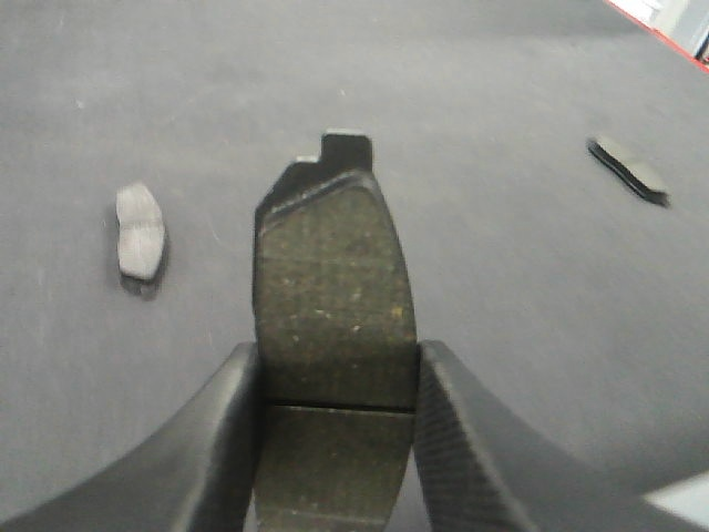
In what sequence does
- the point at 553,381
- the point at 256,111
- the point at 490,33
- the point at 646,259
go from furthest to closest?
the point at 490,33 > the point at 256,111 > the point at 646,259 > the point at 553,381

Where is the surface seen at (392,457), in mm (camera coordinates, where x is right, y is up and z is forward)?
(12, -49, 126)

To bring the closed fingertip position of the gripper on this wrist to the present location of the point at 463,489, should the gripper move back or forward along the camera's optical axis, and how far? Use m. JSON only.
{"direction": "back", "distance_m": 0.031}

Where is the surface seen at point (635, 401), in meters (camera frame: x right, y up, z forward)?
(0.218, -0.117, 0.405)

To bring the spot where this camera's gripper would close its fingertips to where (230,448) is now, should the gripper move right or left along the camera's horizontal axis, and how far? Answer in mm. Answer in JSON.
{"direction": "left", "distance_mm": 18}

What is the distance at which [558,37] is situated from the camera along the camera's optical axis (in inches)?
33.80

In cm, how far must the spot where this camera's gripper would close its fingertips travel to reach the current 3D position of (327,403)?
0.7

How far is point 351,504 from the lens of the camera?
128mm

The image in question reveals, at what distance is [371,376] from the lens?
0.400 ft

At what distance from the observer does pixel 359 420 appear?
0.125 m

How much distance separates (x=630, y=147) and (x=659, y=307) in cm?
25.3

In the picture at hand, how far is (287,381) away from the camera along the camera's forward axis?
0.121m

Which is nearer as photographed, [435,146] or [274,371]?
[274,371]

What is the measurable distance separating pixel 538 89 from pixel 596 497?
73.4 centimetres

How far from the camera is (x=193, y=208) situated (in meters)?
0.467

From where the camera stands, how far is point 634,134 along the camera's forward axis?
675 millimetres

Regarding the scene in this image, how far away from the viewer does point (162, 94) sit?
0.579 meters

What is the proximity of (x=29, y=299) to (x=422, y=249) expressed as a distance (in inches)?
11.96

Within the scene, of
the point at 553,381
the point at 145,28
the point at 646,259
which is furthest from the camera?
the point at 145,28

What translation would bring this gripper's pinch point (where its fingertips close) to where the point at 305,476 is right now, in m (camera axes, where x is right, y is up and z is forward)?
(-0.008, -0.023, 0.004)

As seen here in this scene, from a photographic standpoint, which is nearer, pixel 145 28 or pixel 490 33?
pixel 145 28

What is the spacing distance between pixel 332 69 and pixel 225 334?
1.339ft

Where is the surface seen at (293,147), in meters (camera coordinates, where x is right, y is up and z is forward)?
(-0.047, 0.096, 0.549)

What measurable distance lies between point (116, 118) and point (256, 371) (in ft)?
1.644

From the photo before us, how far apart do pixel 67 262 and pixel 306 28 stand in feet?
1.575

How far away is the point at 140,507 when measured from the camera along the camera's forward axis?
62mm

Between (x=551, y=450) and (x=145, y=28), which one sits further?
(x=145, y=28)
